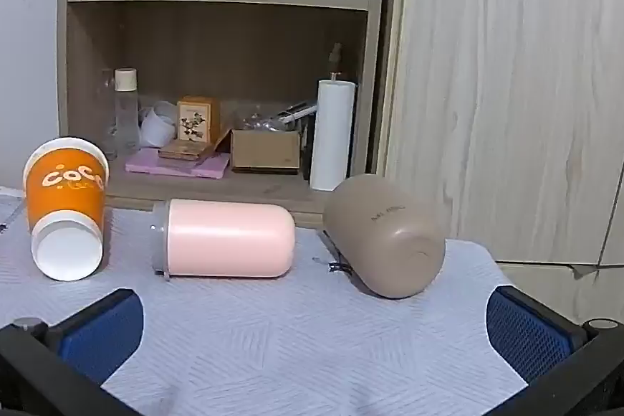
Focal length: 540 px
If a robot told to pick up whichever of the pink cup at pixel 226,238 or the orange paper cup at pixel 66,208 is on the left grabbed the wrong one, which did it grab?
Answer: the pink cup
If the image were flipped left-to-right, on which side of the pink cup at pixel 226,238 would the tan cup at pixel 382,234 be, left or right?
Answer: left
